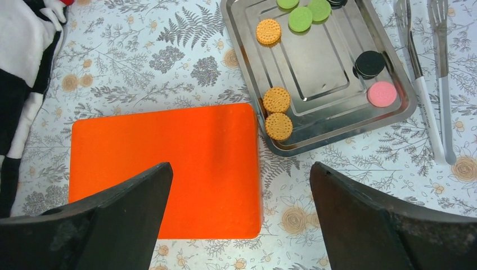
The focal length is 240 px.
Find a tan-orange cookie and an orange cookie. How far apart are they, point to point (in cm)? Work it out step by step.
Tan-orange cookie: at (279, 126), depth ~ 41.8 cm
Orange cookie: at (277, 95), depth ~ 43.0 cm
Difference across the image ~ 5.4 cm
Depth difference = 43.0 - 41.8 = 1.2 cm
Distance = sqrt(difference across the image**2 + depth difference**2) = sqrt(5.4**2 + 1.2**2) = 5.5 cm
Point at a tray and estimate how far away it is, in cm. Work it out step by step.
Pixel: (307, 64)
Edges: (245, 82), (387, 35)
Size in pixels = sqrt((387 - 245)**2 + (82 - 35)**2) = 150 px
Actual size ~ 26.5 cm
Depth = focal length * actual size / size in pixels = 240 * 26.5 / 150 = 42.4 cm
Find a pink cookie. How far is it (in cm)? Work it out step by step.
Pixel: (381, 92)
Edges: (367, 94), (396, 94)
Size in pixels = 396 - 367 = 29 px
Actual size ~ 4.6 cm
Depth = focal length * actual size / size in pixels = 240 * 4.6 / 29 = 38.1 cm
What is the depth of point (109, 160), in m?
0.396
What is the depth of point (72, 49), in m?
0.530
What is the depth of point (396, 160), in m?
0.397
